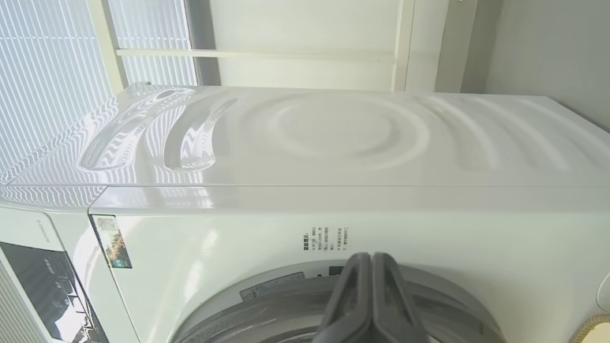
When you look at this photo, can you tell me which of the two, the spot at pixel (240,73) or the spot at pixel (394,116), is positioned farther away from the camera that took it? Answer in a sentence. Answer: It's the spot at pixel (240,73).
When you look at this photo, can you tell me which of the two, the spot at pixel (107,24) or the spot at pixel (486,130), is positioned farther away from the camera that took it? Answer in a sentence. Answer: It's the spot at pixel (107,24).
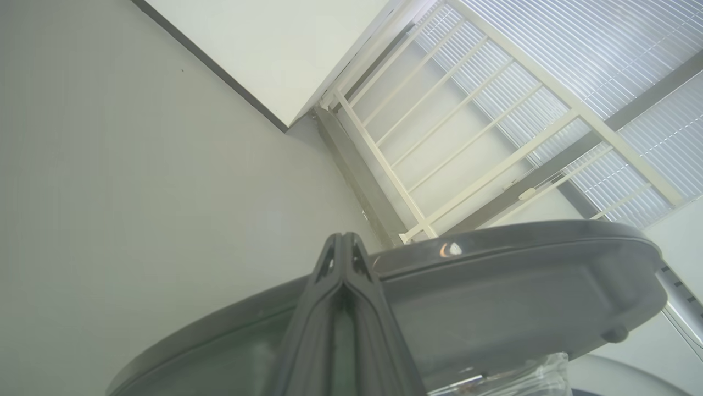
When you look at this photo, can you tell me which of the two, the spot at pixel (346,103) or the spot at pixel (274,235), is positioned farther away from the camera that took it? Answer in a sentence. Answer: It's the spot at pixel (346,103).
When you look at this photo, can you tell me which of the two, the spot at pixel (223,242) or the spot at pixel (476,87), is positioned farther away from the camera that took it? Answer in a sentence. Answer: It's the spot at pixel (476,87).
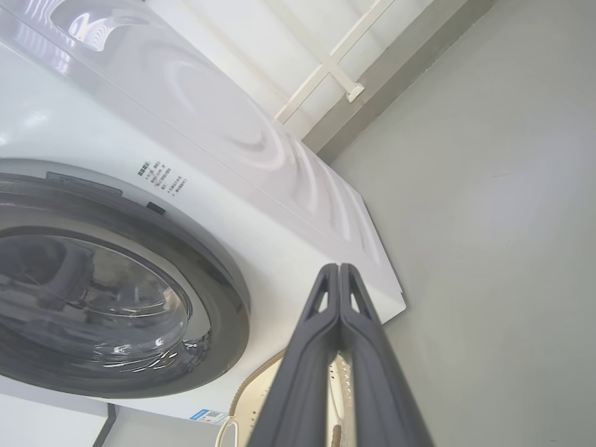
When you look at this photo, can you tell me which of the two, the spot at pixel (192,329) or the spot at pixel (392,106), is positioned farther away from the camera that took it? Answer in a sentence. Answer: It's the spot at pixel (392,106).
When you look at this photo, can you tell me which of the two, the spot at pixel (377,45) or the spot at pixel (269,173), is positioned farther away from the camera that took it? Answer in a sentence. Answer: It's the spot at pixel (377,45).
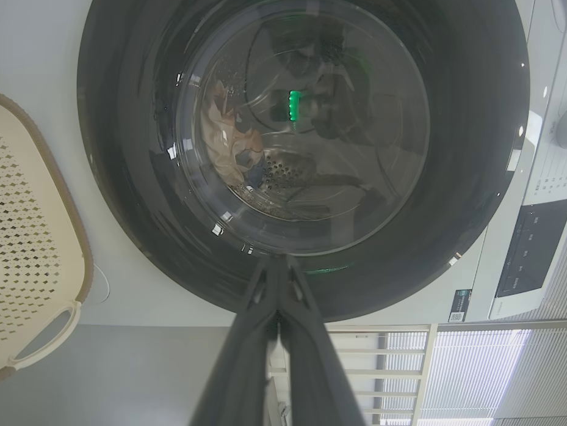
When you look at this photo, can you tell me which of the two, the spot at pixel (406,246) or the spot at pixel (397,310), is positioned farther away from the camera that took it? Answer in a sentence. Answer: It's the spot at pixel (397,310).
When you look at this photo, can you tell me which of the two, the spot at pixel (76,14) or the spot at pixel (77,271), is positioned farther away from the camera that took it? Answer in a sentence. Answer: It's the spot at pixel (77,271).
